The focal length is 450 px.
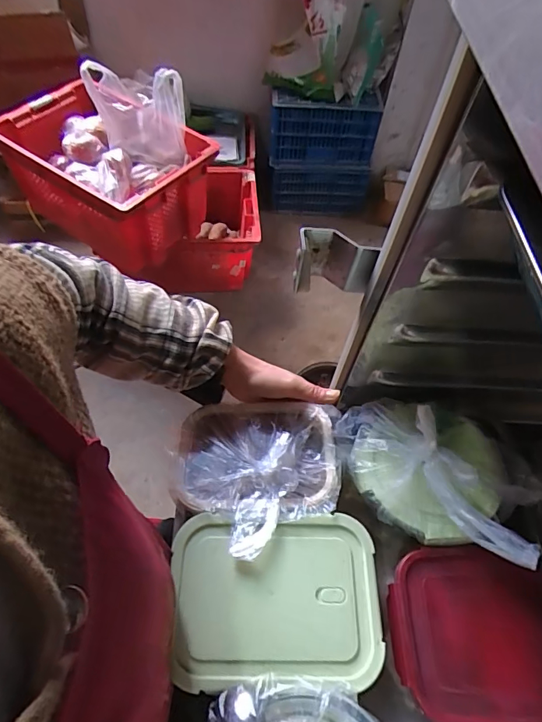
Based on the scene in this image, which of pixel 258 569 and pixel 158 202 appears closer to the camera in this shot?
pixel 258 569

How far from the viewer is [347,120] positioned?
144.9cm

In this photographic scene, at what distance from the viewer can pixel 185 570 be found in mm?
420

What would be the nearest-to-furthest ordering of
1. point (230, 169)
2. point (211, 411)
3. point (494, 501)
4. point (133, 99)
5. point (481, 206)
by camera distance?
1. point (481, 206)
2. point (494, 501)
3. point (211, 411)
4. point (133, 99)
5. point (230, 169)

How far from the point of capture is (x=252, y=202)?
151.4 cm

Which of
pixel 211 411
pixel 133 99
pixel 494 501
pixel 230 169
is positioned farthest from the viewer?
pixel 230 169

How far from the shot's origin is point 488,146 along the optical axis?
0.26m

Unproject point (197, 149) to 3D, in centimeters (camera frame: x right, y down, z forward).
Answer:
(-21.5, -62.0, 132.4)

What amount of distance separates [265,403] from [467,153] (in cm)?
33.0

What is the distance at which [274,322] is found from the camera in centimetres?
176.0

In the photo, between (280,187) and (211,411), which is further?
(280,187)

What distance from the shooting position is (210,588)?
0.41 meters

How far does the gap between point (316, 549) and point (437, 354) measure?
0.22m

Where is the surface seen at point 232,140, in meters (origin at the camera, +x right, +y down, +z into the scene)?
(-0.145, -0.841, 1.715)

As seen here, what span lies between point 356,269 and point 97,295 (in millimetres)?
242

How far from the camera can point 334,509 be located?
43.9 cm

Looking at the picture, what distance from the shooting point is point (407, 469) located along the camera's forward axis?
433 millimetres

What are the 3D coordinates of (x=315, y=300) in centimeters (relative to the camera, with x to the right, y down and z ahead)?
(15.3, -20.8, 155.2)

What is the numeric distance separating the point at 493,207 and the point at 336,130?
53.38 inches

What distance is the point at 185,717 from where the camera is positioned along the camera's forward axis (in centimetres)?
37.4

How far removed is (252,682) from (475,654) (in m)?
0.19

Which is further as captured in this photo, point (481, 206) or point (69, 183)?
point (69, 183)

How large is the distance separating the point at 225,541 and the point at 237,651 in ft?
0.29
